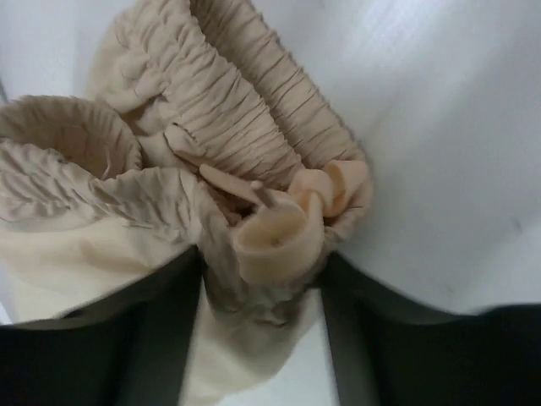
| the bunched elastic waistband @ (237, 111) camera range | 12 cm |
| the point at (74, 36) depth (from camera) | 16 cm |
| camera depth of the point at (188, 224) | 13 cm |
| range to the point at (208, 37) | 13 cm |
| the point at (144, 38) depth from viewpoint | 12 cm |
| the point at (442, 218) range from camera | 12 cm |
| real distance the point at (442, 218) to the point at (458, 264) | 2 cm |
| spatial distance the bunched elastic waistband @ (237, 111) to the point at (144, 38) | 5 cm |
